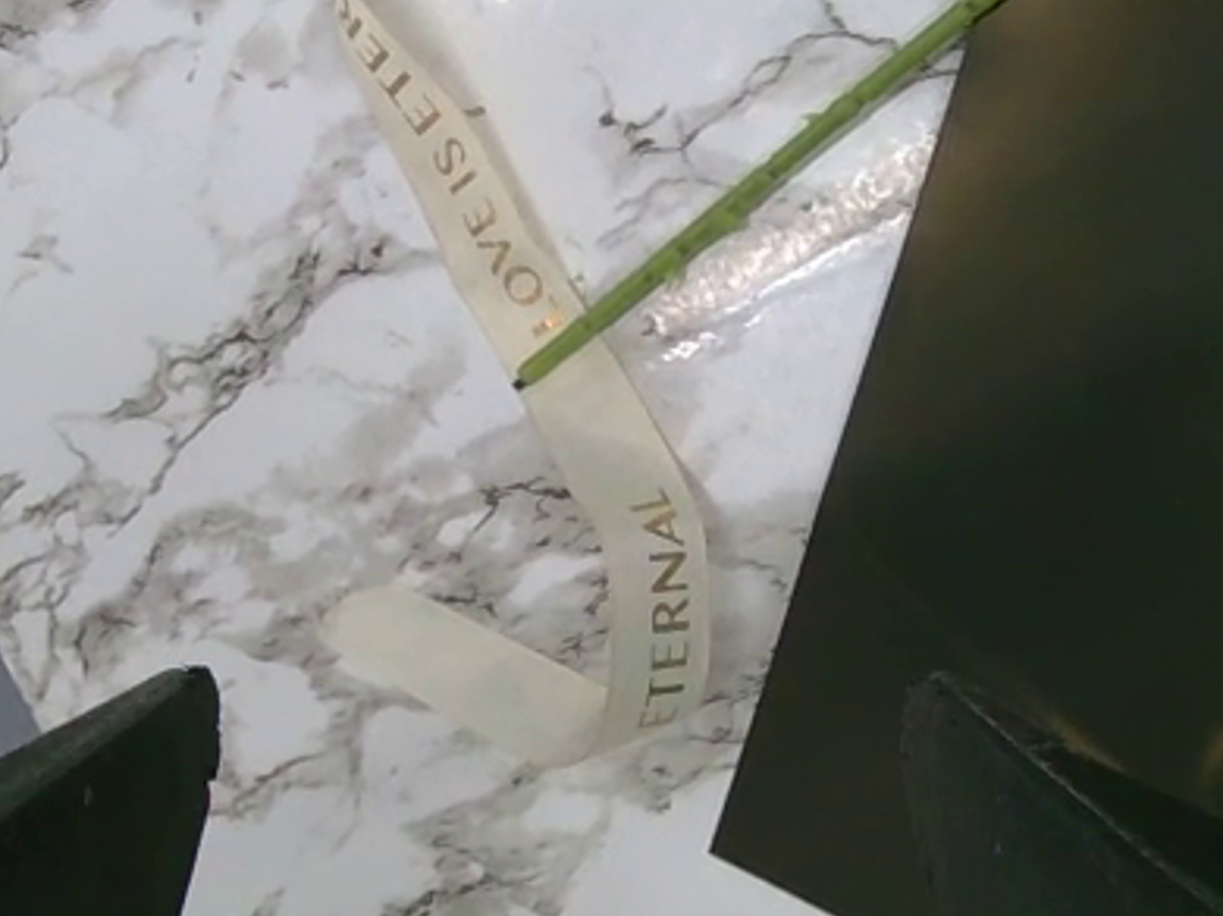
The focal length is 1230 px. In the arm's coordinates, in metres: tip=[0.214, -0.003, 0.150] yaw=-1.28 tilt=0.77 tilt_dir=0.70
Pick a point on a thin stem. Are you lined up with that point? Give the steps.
Thin stem: at (719, 221)
Spot straight below the gripper: (802, 521)
Offset right in the image ≈ -0.018 m
Offset up in the image ≈ 0.065 m
Image right, in the arm's axes = (cos(yaw), sin(yaw)) = (cos(-1.28), sin(-1.28)) = (0.287, -0.958)
Image up, in the arm's axes = (-sin(yaw), cos(yaw)) = (0.958, 0.287)
Move = offset right × image right + offset up × image up = -0.018 × (0.287, -0.958) + 0.065 × (0.958, 0.287) = (0.057, 0.036) m
Goal = tip + move = (0.214, -0.003) + (0.057, 0.036) = (0.271, 0.033) m
Distance to move = √(0.057² + 0.036²) = 0.067 m
Lined up (within 0.02 m)? 0.067 ≥ 0.02, so no
